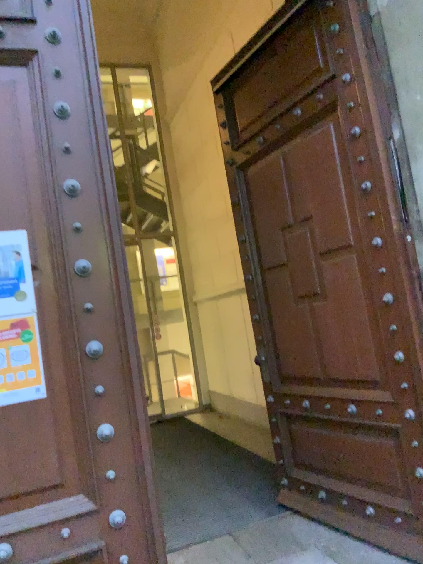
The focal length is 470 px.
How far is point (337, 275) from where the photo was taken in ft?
9.16

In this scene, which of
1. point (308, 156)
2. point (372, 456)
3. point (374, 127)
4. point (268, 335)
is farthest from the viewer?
point (268, 335)

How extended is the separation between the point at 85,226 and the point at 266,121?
6.12ft

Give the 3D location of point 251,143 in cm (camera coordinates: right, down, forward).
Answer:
(29, -95, 337)

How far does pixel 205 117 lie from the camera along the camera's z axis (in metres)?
3.91

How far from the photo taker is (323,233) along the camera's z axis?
2855 millimetres

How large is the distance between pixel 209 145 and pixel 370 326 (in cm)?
217

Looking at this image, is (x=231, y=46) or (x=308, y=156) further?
(x=231, y=46)

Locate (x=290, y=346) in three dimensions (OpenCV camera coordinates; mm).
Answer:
(552, 481, 3227)

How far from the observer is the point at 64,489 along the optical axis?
1655 mm

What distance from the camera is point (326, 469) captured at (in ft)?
9.91

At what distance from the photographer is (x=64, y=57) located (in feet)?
6.01

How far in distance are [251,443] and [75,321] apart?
3.53 meters

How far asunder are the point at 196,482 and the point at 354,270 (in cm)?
250

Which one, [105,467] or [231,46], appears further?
[231,46]

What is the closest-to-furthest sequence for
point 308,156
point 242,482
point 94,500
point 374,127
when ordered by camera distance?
point 94,500 < point 374,127 < point 308,156 < point 242,482

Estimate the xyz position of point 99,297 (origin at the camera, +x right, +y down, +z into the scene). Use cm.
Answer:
(-42, 8, 176)

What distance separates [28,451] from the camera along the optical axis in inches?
64.0

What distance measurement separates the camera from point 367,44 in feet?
7.97

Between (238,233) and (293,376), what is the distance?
45.5 inches

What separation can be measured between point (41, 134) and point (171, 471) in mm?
3606

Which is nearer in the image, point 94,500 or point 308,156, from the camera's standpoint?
point 94,500

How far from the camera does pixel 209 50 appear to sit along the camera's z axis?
3721mm
